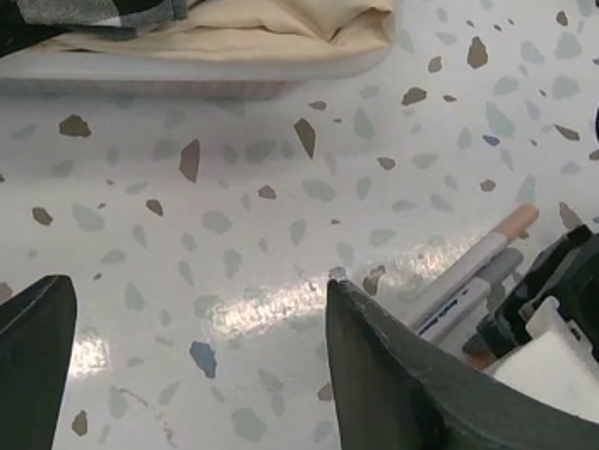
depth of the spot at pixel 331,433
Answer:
37.5 cm
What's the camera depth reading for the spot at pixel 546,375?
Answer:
23.1 cm
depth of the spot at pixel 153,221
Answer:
38.8 cm
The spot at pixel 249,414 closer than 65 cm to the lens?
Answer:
Yes
